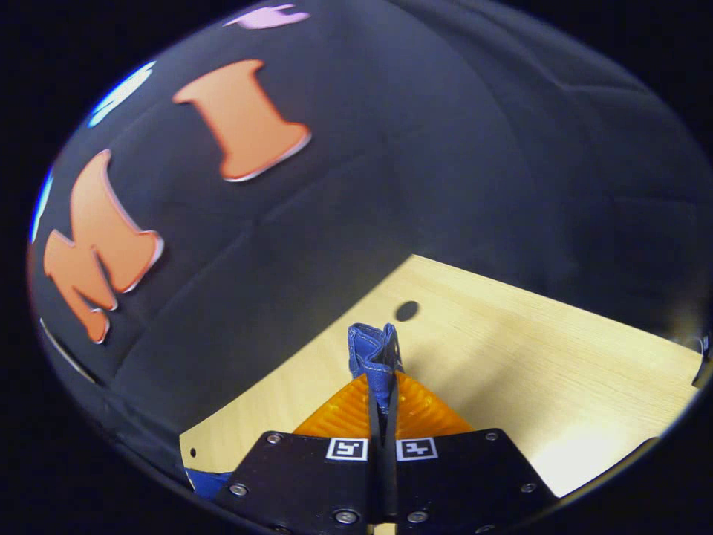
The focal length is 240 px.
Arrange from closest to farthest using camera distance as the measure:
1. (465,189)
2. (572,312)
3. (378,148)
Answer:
(572,312) < (378,148) < (465,189)

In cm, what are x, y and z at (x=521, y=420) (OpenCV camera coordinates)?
(15.5, 16.8, 14.2)

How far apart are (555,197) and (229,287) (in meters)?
0.73

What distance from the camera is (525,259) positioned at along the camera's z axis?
1.695 feet

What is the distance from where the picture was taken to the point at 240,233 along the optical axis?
37.1cm

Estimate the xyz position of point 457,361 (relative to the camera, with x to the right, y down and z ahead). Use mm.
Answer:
(123, 132, 255)

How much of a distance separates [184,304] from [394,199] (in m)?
0.48

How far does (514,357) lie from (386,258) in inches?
14.15

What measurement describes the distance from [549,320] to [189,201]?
555 mm

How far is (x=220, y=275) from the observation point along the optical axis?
0.38 metres

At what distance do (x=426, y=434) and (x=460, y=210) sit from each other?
56.1 cm

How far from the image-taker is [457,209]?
0.52m

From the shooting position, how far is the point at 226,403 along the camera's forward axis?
0.45 meters

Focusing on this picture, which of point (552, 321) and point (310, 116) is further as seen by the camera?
point (310, 116)

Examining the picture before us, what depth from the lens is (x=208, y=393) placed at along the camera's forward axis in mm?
422

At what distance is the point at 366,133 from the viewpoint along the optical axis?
0.39m

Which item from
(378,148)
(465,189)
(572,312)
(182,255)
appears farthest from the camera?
(465,189)

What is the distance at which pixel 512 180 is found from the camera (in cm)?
43.0

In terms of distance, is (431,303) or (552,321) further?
(431,303)

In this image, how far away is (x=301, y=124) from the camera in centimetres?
33.7

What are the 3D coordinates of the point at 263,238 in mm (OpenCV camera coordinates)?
(-164, -58, 393)

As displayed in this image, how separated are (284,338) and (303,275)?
164mm
